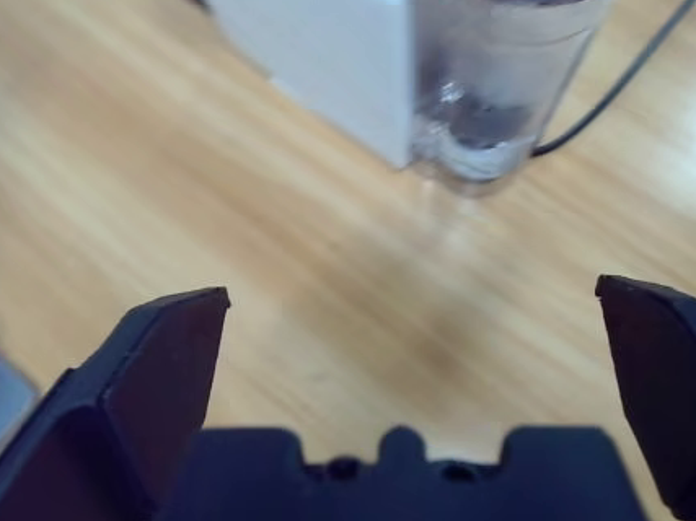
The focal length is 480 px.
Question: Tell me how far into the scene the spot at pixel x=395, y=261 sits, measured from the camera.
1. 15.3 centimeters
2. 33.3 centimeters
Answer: 2

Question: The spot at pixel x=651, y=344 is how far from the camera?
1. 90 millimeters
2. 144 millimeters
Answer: 1

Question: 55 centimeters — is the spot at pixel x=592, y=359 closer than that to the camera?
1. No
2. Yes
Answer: 2

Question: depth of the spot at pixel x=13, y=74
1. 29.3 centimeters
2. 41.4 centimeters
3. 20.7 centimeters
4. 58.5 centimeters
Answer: 2

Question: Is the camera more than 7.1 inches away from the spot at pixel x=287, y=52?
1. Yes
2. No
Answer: 1

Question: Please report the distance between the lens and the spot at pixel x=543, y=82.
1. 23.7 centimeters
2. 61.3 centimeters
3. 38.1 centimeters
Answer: 1

